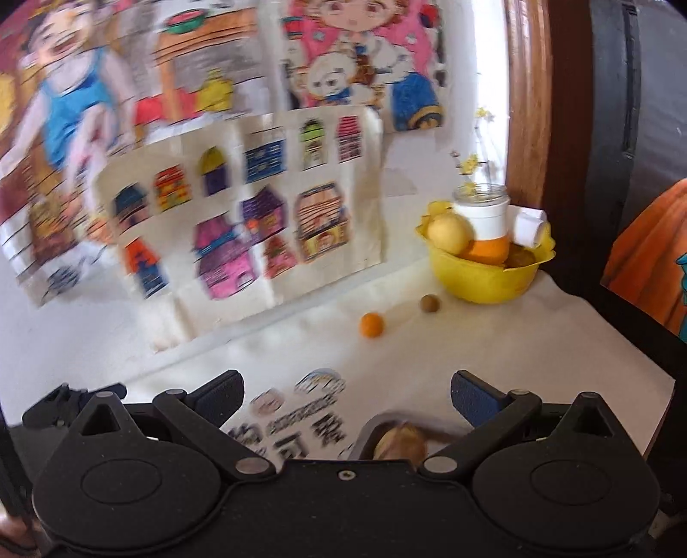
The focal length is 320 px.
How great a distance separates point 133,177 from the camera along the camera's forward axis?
0.267 m

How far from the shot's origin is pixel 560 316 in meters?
0.416

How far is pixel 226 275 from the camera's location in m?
0.403

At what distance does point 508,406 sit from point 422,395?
28.9 cm

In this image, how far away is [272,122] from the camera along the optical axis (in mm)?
325

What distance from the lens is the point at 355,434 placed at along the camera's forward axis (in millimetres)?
327

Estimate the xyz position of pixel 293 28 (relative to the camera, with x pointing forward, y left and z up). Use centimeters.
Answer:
(27.3, 6.3, 31.5)

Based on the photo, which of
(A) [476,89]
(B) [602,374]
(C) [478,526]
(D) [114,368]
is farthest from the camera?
(A) [476,89]

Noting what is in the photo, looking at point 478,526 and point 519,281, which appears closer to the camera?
point 478,526

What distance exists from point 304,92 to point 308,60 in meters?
0.043

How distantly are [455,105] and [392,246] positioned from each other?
0.869ft

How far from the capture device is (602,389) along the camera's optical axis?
30.6 cm

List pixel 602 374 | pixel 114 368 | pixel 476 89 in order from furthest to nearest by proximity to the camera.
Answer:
pixel 476 89 → pixel 114 368 → pixel 602 374

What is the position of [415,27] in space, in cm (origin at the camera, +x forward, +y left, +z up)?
(33.0, -9.7, 38.5)

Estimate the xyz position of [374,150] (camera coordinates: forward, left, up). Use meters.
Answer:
(0.413, -0.038, 0.204)

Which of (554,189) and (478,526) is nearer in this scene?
(478,526)

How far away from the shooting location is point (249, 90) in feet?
0.970

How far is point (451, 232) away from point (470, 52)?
1.076 feet

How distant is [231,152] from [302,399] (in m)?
0.300

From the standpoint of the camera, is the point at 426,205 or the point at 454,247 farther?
the point at 426,205

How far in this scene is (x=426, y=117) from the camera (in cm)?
42.4

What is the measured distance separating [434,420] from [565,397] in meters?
0.174

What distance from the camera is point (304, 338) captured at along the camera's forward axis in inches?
17.69
